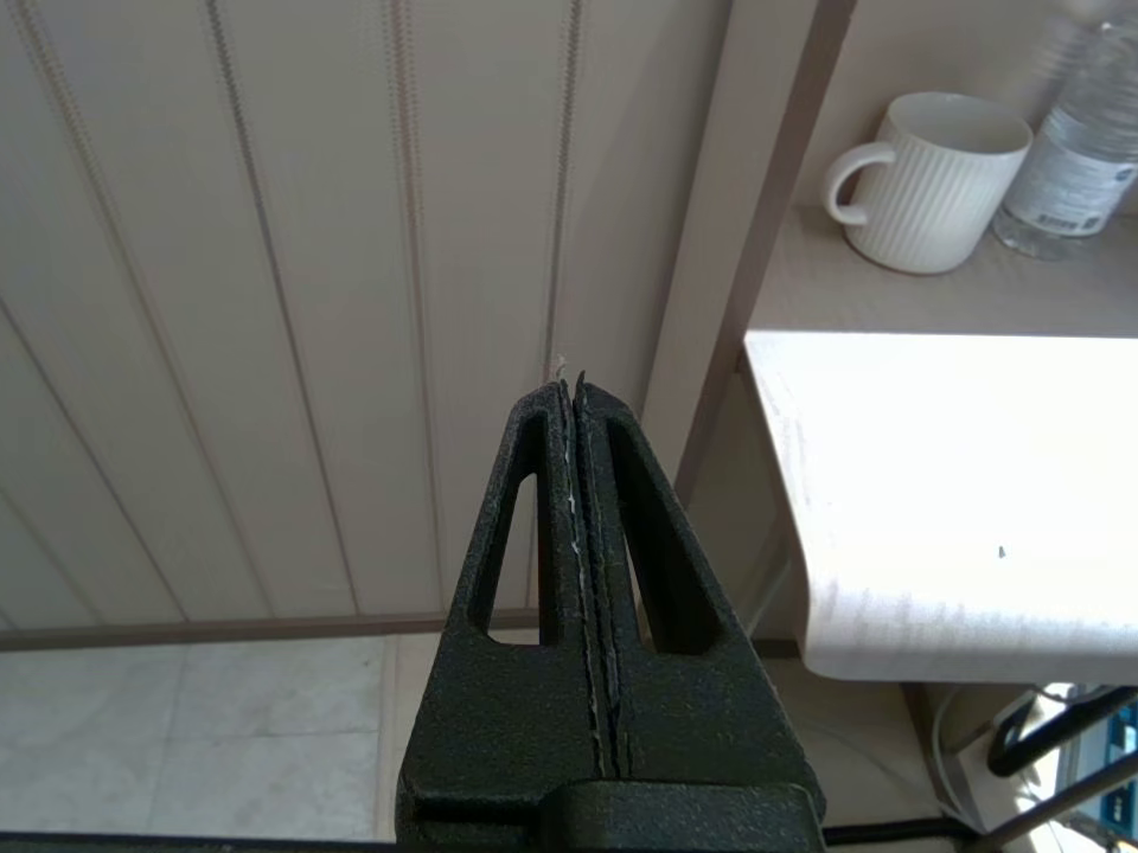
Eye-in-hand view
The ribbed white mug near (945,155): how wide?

10.0 centimeters

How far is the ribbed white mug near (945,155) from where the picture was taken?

49.7 centimeters

